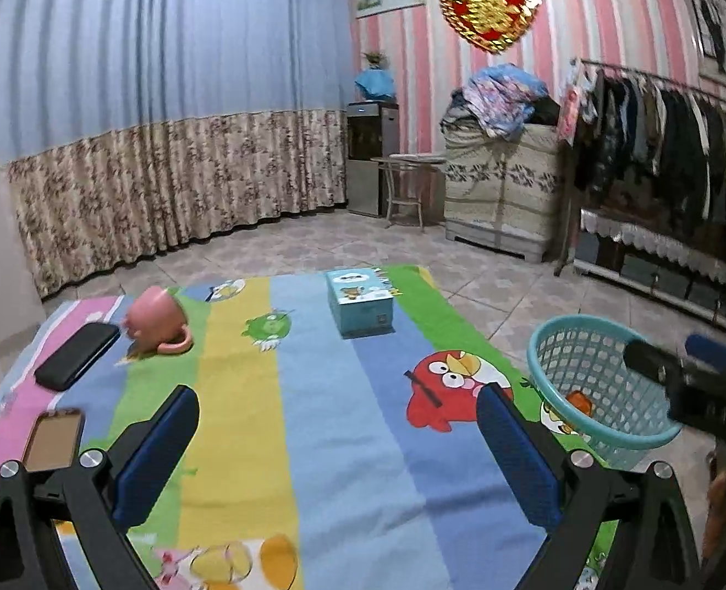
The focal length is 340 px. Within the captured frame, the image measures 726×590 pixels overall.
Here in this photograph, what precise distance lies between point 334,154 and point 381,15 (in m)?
1.503

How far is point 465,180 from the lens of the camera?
2105mm

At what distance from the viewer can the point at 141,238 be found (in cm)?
198.4

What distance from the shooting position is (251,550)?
0.170 metres

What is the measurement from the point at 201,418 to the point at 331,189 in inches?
117.78

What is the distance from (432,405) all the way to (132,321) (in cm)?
37.2

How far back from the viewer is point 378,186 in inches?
111.38

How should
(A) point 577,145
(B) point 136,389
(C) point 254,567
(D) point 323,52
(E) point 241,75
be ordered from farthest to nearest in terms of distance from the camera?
1. (D) point 323,52
2. (E) point 241,75
3. (A) point 577,145
4. (B) point 136,389
5. (C) point 254,567

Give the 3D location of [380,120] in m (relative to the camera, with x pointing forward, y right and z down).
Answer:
(2.602, 0.168, -1.463)

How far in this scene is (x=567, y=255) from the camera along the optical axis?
202.5cm

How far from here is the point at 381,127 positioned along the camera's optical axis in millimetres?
2626

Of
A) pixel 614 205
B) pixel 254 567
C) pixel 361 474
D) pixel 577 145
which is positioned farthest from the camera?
pixel 614 205

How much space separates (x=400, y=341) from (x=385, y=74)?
2.905 metres

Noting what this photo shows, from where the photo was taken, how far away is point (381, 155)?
8.975 feet

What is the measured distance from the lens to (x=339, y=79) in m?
2.716

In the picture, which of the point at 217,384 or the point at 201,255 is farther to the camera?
the point at 201,255

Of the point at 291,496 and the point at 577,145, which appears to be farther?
the point at 577,145

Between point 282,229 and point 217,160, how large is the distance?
0.765 meters

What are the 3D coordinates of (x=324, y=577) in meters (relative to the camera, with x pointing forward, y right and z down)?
(0.162, -0.020, 0.181)

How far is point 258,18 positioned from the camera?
194.9 centimetres

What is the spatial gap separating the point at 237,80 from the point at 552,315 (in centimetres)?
261.1

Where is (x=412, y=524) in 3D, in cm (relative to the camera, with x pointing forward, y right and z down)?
(20.3, 3.9, 16.4)

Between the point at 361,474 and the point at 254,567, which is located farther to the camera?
the point at 361,474
